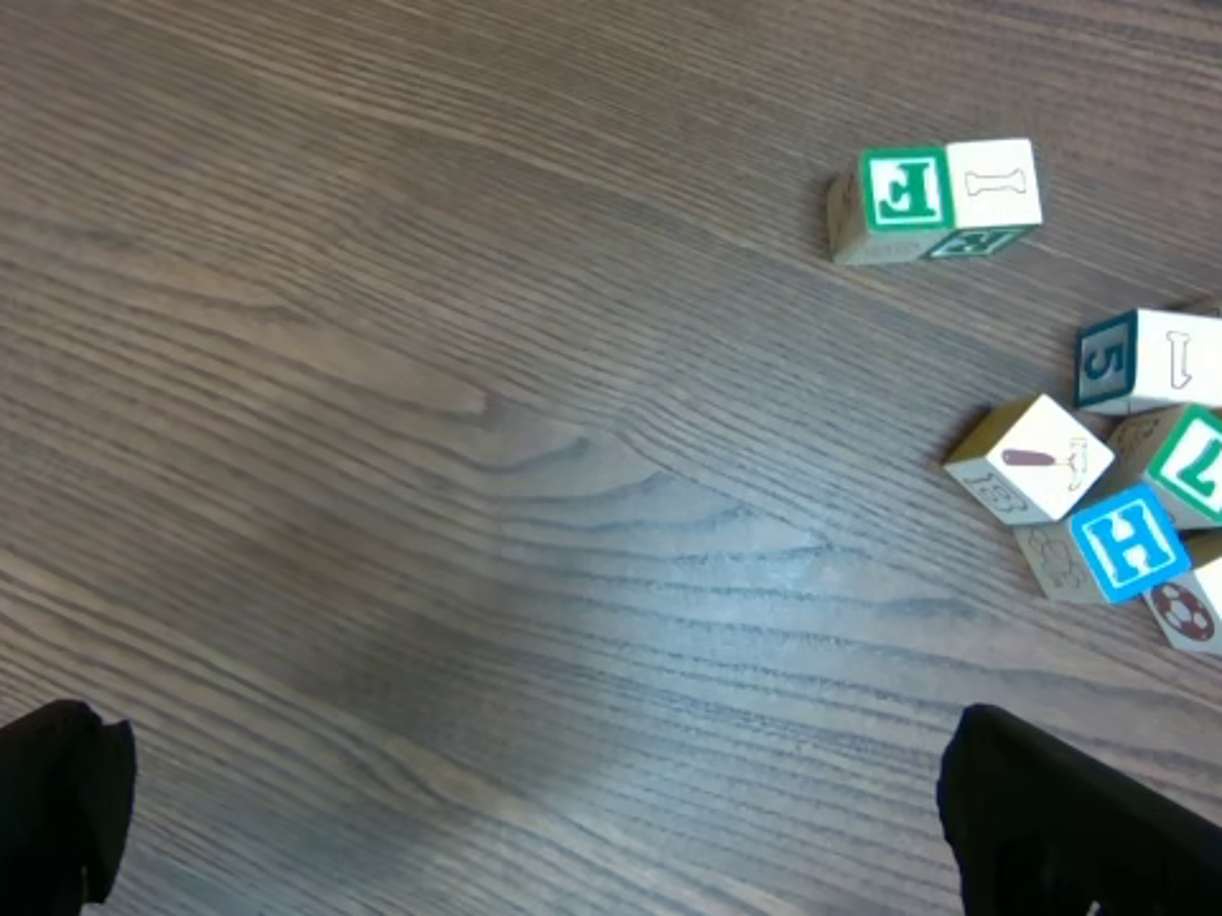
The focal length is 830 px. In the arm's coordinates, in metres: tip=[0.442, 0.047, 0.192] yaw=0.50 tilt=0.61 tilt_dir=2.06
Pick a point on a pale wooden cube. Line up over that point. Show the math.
Pale wooden cube: pixel (1029, 459)
Going straight down, the gripper lands at: (497, 645)
Offset right in the picture ≈ 0.171 m
Offset up in the picture ≈ 0.061 m
Picture right, in the arm's axes = (cos(yaw), sin(yaw)) = (cos(0.50), sin(0.50)) = (0.878, 0.479)
Picture up, in the arm's axes = (-sin(yaw), cos(yaw)) = (-0.479, 0.878)
Move = offset right · picture right + offset up · picture up = 0.171 · (0.878, 0.479) + 0.061 · (-0.479, 0.878) = (0.121, 0.135) m
Goal = tip + move = (0.442, 0.047) + (0.121, 0.135) = (0.563, 0.182) m
Length of the move = √(0.121² + 0.135²) = 0.181 m
Already lined up (within 0.02 m)? 0.181 ≥ 0.02, so no
